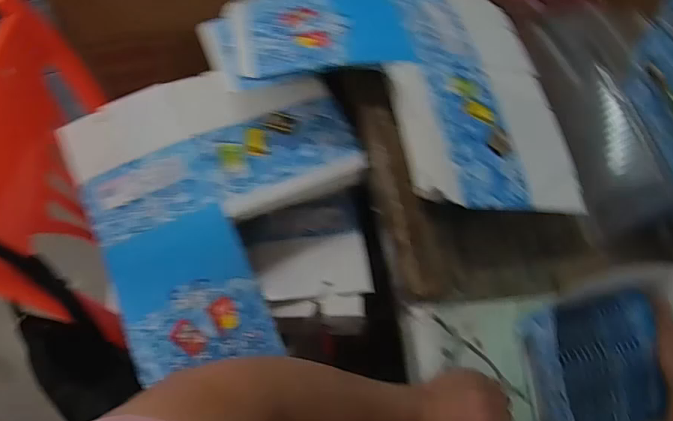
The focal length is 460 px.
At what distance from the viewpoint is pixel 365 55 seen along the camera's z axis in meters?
0.564

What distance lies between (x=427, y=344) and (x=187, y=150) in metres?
0.363

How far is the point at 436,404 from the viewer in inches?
15.45

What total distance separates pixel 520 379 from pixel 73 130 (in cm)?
61.7

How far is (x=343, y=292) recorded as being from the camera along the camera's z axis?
0.617m

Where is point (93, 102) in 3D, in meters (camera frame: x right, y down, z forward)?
(-0.369, -0.188, 0.648)

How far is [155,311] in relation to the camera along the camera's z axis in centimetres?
50.8

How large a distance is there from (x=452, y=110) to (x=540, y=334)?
0.873 feet

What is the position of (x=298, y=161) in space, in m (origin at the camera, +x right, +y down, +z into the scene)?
(-0.047, -0.063, 0.598)

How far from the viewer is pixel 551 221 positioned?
58.0 cm

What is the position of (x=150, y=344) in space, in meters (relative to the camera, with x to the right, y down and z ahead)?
(-0.222, 0.159, 0.505)

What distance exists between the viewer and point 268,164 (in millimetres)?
583

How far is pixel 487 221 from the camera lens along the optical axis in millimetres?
559

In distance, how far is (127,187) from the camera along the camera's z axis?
20.19 inches

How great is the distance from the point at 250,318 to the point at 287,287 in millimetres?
81

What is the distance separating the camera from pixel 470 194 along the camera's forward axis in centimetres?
48.5
